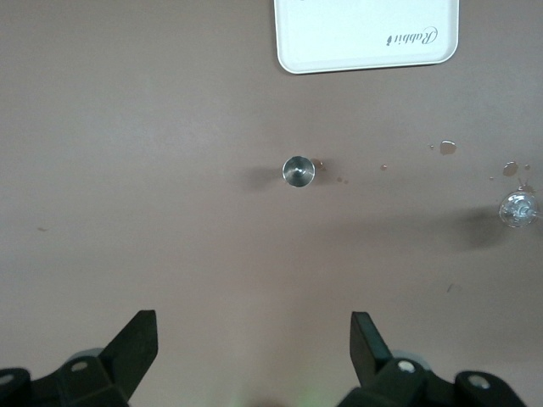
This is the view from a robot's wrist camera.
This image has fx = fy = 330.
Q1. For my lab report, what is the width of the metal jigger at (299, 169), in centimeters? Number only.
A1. 5.9

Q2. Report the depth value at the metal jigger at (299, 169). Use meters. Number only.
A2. 0.601

